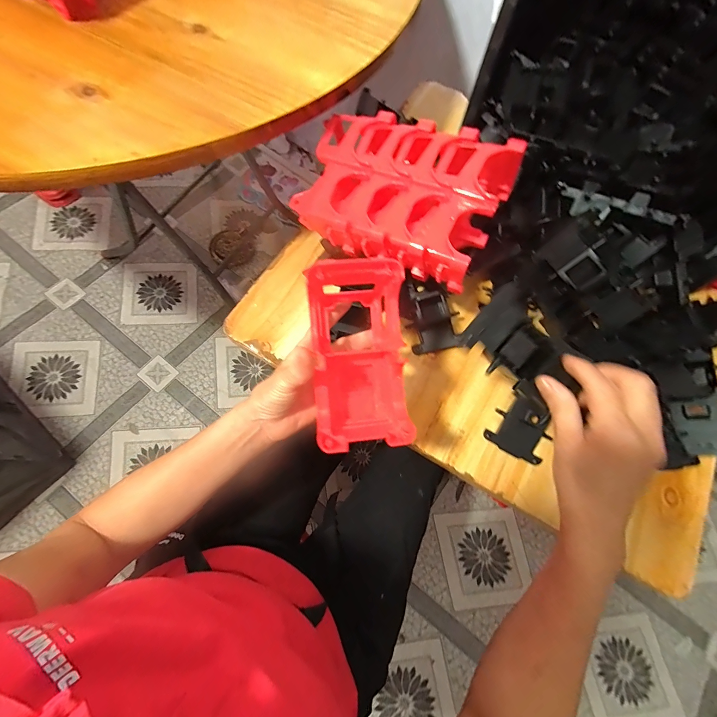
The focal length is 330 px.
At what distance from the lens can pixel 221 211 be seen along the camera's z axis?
1153mm

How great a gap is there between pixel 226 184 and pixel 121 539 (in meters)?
1.21

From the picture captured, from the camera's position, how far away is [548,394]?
0.906 ft

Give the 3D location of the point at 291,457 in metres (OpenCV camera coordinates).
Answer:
(-0.104, 0.153, 0.512)

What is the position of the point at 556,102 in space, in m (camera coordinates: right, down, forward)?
(0.242, -0.313, 0.407)

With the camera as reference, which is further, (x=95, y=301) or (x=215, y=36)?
(x=95, y=301)

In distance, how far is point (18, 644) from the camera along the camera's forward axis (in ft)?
0.54

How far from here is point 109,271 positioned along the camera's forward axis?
104.9 cm

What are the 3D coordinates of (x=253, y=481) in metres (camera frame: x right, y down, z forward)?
(-0.155, 0.182, 0.493)

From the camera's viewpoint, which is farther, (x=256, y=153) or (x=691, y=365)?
(x=256, y=153)

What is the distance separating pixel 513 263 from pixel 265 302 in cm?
34.6

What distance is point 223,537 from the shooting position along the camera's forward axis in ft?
1.49

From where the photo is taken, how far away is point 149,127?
323mm

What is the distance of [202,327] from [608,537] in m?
1.04

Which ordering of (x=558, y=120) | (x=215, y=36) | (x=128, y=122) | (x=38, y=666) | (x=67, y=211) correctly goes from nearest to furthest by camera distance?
1. (x=38, y=666)
2. (x=128, y=122)
3. (x=215, y=36)
4. (x=558, y=120)
5. (x=67, y=211)

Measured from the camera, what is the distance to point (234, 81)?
0.35 m

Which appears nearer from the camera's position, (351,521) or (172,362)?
(351,521)

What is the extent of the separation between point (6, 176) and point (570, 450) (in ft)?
1.72

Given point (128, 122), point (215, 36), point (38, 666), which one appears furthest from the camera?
point (215, 36)

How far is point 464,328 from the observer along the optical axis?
450mm

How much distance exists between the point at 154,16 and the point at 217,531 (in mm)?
629

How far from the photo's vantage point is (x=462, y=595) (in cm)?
82.9

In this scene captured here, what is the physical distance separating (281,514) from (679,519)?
1.684ft
